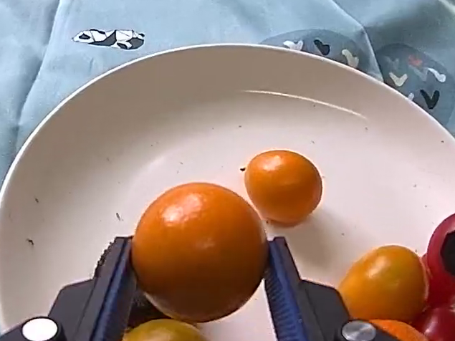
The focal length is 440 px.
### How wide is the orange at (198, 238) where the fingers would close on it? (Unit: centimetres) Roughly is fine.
Somewhere near 4 cm.

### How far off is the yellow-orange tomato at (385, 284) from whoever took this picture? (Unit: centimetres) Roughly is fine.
The yellow-orange tomato at (385, 284) sits about 16 cm away.

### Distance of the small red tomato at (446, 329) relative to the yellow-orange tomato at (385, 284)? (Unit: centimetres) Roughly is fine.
Around 4 cm, point to point.

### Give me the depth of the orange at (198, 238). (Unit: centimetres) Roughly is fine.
11 cm or so.

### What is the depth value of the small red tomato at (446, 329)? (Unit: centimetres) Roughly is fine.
The small red tomato at (446, 329) sits about 15 cm away.

